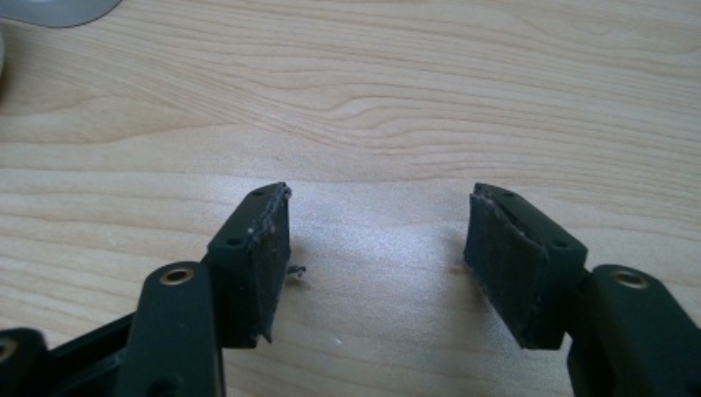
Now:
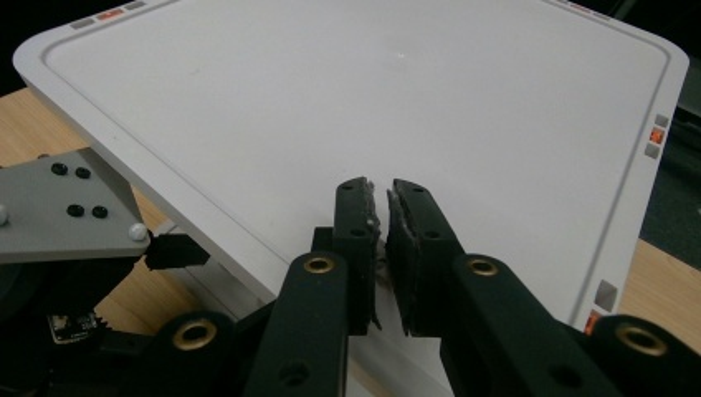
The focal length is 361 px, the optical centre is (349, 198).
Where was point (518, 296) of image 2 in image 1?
on the gripper
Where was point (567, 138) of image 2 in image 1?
out of view
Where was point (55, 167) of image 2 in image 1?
moved
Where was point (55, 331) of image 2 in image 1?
out of view
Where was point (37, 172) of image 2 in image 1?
moved
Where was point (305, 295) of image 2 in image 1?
on the gripper
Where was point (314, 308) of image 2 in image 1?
on the gripper
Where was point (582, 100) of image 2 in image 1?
out of view
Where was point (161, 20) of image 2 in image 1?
out of view
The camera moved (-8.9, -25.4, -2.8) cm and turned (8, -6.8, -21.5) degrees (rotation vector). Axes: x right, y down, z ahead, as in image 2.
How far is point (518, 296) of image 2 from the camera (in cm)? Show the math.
In image 1: it moves with the camera, so can't triangulate
Depth by eye ≈ 6.0 cm
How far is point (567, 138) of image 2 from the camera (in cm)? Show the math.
In image 1: out of view, so can't triangulate
Depth by eye ≈ 15.7 cm
